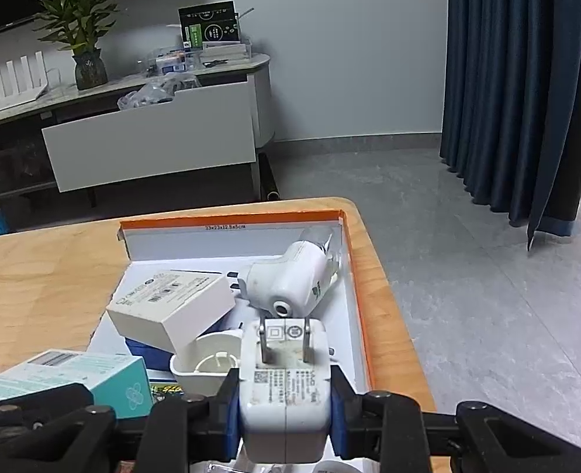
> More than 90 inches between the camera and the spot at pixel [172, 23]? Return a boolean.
False
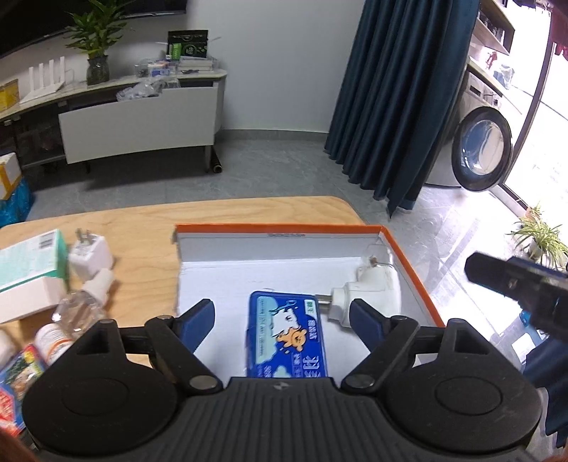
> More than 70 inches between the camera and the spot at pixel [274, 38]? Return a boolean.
False
